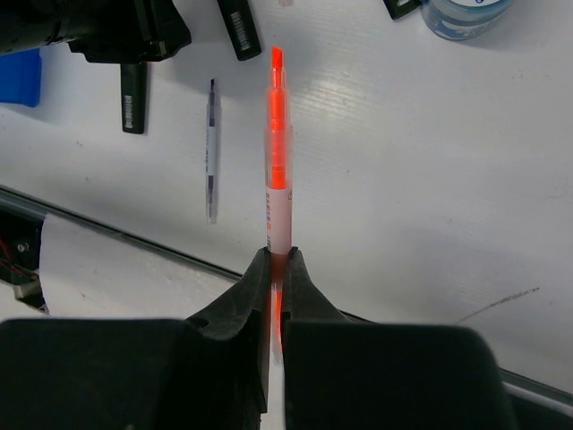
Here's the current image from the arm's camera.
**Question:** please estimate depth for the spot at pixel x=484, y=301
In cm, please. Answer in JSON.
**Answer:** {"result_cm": 31.7}

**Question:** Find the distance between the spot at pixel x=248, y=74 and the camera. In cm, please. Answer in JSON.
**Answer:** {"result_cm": 33.3}

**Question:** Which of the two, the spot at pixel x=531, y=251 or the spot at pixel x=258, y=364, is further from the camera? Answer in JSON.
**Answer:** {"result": "spot at pixel x=531, y=251"}

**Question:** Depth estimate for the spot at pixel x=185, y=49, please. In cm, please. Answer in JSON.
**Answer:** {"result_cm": 34.4}

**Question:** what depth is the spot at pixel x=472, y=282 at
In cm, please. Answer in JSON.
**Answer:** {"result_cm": 31.7}

